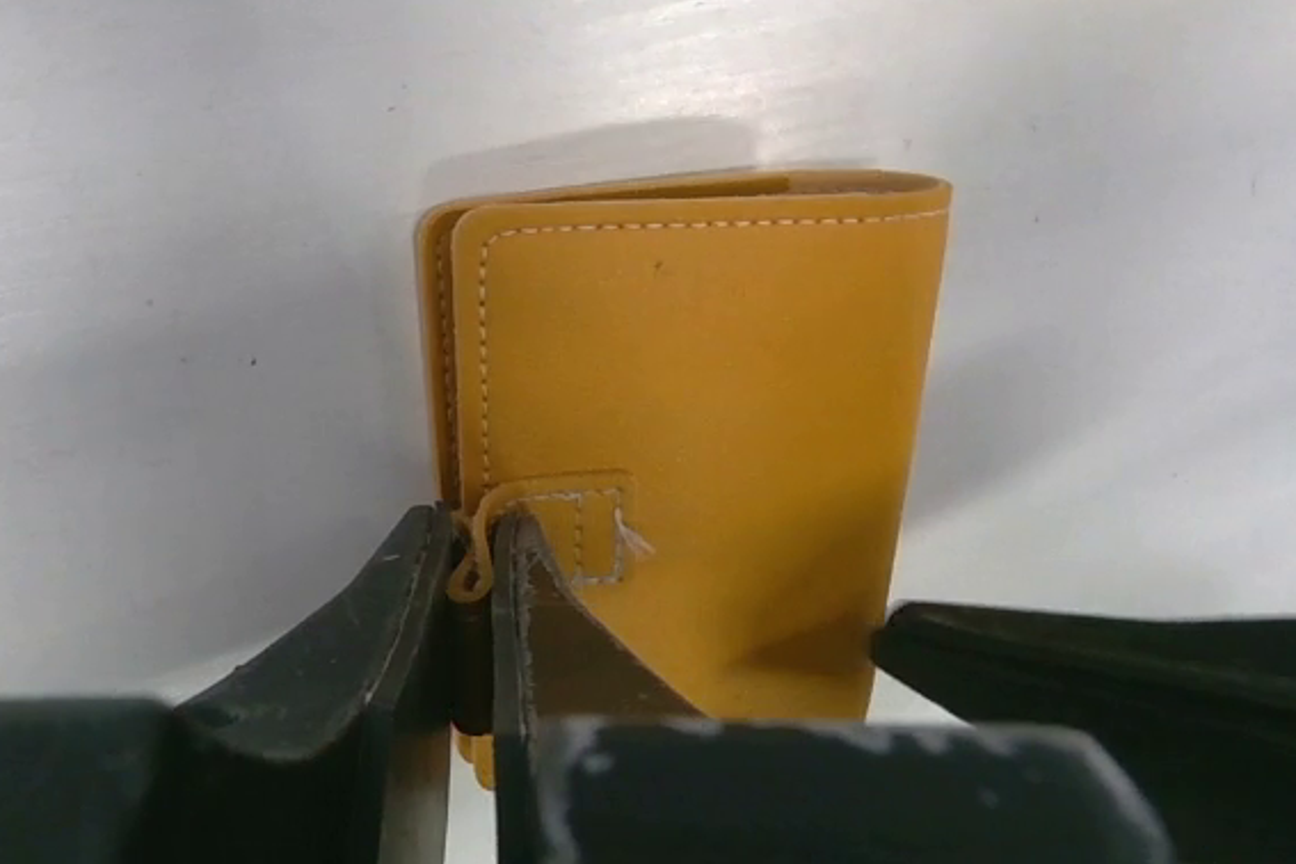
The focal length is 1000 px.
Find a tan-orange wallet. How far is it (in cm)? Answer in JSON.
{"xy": [698, 382], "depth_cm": 14.4}
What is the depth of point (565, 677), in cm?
8.3
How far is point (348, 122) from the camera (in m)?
0.131
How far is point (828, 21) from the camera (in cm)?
15.5
